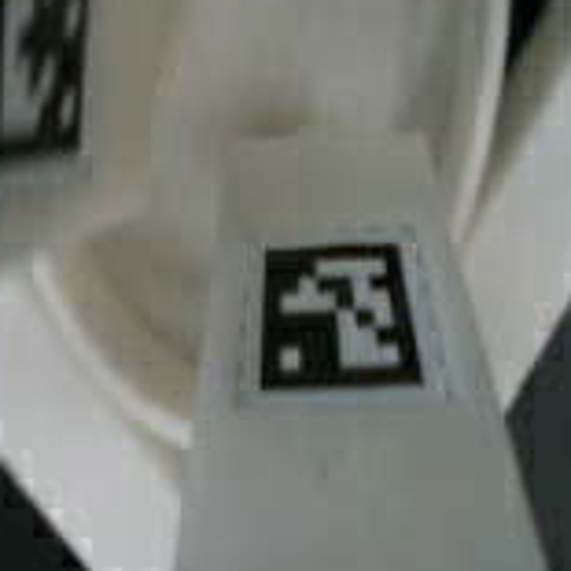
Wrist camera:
Say the depth of point (558, 90). (Unit: mm) Roughly is fine. Just the number.

109

Guess how far point (182, 64) is from the lens. (Unit: mm) Roughly is fine. Just the number.

135

Distance of point (68, 226) relative to point (558, 90)? (Unit: mm) Roughly is fine. Just the number.

89

Who's farther from the camera here, point (68, 226) or point (215, 222)?

point (215, 222)

